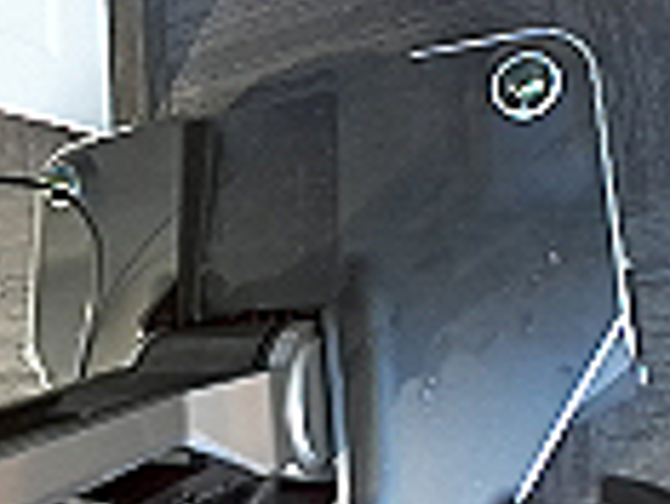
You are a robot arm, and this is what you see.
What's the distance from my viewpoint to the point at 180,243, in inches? 21.8 in
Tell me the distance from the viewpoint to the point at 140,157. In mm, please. 594 mm
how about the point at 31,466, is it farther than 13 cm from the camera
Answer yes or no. yes
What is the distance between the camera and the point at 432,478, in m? 0.409 m
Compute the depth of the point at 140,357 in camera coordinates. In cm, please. 44.5 cm
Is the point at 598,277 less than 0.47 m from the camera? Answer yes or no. yes
